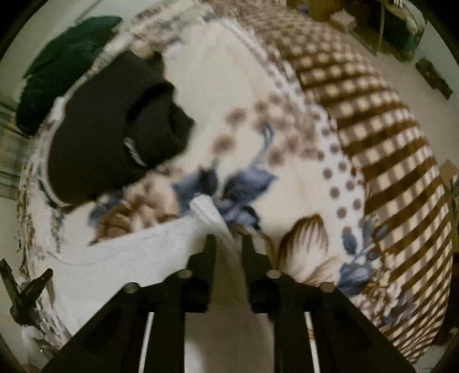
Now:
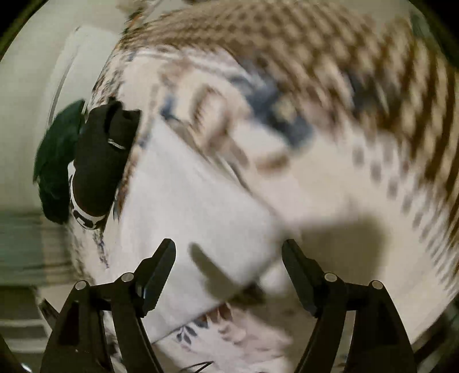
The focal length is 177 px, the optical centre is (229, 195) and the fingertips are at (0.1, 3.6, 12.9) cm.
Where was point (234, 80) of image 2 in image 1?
[346, 235]
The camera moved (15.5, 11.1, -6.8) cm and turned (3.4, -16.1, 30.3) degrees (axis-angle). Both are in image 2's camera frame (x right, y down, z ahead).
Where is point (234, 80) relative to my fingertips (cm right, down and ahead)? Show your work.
Match in image 1: (346, 235)
Lens distortion: too large to triangulate
Estimated depth: about 17.2 cm
Right of the camera: about 0.6 cm
Down from the camera: about -13.2 cm
Offset = (right, down, depth) - fingertips = (0.6, -13.2, 17.2) - (0.1, 3.6, 12.9) = (0.5, -16.8, 4.3) cm
If I closed now, would that point be between the fingertips? no
